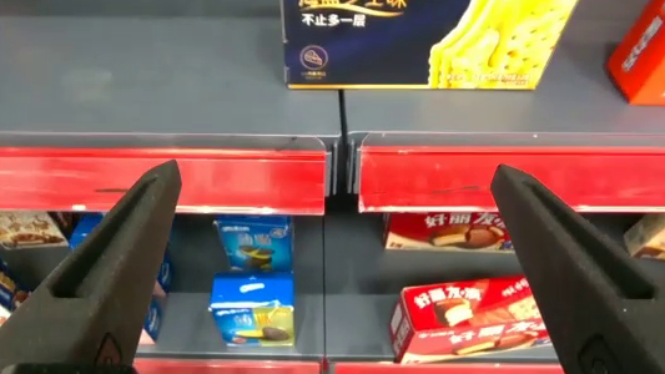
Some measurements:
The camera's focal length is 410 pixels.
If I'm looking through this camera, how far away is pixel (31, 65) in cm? 27.8 centimetres.
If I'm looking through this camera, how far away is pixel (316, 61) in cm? 25.1 centimetres.
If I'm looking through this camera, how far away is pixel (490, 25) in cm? 23.5 centimetres.
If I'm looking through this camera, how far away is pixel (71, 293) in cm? 7.5 centimetres.
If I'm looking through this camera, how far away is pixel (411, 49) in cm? 24.6 centimetres.
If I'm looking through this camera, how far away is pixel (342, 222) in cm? 69.6 centimetres.
